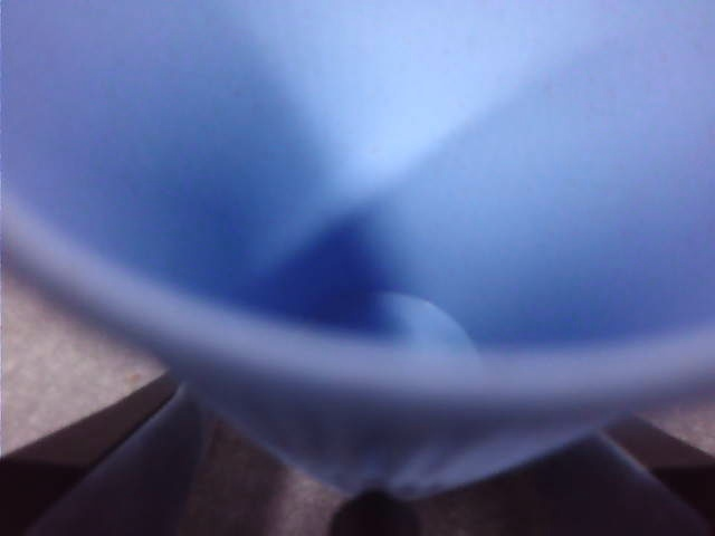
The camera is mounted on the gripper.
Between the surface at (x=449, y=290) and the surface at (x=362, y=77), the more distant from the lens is the surface at (x=449, y=290).
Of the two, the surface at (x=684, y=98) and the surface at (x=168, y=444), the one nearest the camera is the surface at (x=684, y=98).
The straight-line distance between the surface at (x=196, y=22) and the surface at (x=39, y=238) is 1.6 inches.
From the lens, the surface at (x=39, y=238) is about 2.6 inches away.
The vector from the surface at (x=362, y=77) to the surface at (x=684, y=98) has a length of 2.1 inches.
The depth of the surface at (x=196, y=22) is 3.2 inches.
